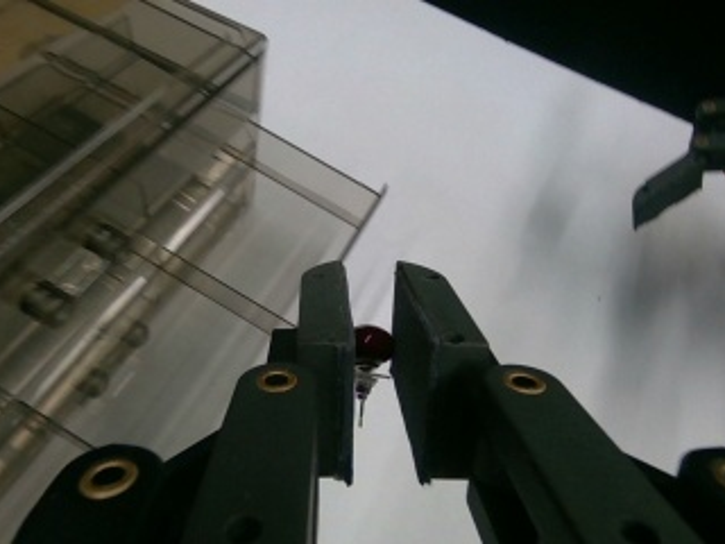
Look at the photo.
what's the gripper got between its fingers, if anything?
a small dark red-topped piece with a metal tip
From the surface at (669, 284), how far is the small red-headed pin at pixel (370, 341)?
11.9 inches.
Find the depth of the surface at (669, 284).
12.8 inches.
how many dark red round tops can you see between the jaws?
just one
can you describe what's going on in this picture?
two dark gripper fingers are closed in around a small piece with a dark red top and a thin metal end, over a pale surface. on the left there's a clear plastic structure with what look like drawers or compartments, a bit blurry. on the right, part of another dark mechanical piece pokes into view.
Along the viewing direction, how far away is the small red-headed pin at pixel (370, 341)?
3.6 inches.
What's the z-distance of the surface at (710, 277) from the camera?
13.3 inches.
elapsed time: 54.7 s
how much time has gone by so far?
54.7 seconds have gone by.
